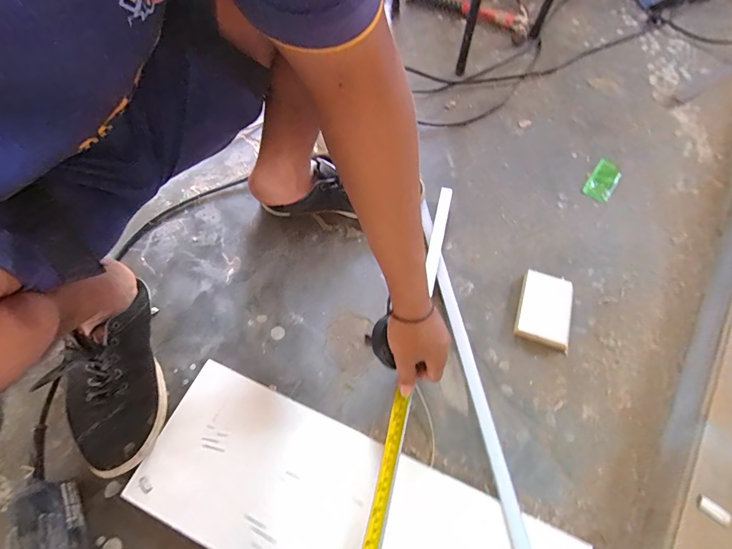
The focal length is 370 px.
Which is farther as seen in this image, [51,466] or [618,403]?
[618,403]

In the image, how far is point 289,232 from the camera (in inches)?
23.90

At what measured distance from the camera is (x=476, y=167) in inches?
26.68

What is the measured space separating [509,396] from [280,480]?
12.01 inches

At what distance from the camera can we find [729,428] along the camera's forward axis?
1.362 feet

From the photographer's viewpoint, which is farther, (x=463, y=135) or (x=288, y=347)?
(x=463, y=135)

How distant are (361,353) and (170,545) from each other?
305 millimetres

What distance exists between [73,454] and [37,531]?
3.61 inches

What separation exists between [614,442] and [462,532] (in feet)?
0.730

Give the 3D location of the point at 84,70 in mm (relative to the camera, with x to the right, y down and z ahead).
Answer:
(-149, -108, 195)

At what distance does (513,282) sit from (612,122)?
42.7cm

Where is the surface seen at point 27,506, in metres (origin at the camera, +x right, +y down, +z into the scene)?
(-0.348, 0.239, 0.379)

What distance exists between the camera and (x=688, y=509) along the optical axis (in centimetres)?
37.6

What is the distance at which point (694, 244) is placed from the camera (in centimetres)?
57.2

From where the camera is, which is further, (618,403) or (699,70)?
(699,70)

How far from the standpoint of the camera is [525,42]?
2.732 feet

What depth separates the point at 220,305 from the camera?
54.6 centimetres

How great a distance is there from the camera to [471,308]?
0.549m

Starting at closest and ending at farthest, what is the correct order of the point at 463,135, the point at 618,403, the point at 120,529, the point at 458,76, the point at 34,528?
the point at 34,528 < the point at 120,529 < the point at 618,403 < the point at 463,135 < the point at 458,76

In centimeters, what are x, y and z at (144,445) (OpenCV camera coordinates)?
(-25.9, 19.9, 43.0)

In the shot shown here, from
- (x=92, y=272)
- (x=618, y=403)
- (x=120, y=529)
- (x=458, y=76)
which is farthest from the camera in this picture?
(x=458, y=76)

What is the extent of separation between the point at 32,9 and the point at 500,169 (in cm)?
64.9

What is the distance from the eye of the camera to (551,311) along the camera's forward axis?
1.695 feet
